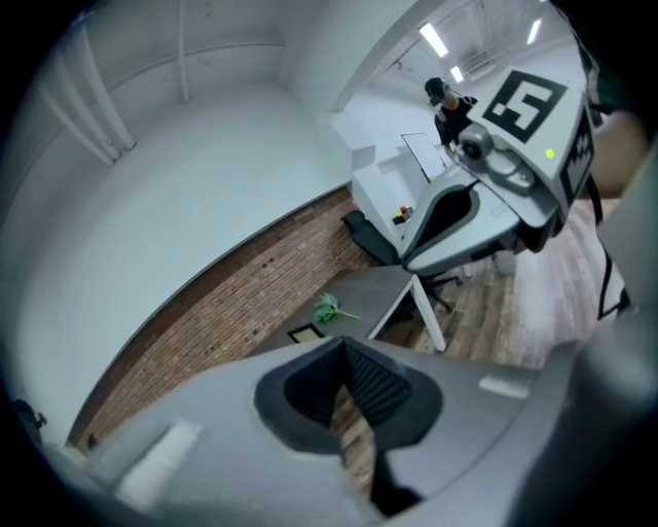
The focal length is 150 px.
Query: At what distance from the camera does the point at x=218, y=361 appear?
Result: 89.8 centimeters
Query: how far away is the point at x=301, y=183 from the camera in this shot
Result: 120.2 centimeters
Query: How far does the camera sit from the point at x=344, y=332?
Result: 62.9 centimeters
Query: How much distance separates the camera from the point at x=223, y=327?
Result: 96.0 centimeters
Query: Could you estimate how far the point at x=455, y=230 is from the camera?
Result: 10.6 centimeters
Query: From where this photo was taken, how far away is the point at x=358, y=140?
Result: 125.8 centimeters
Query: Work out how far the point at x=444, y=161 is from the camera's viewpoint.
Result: 235.4 centimeters
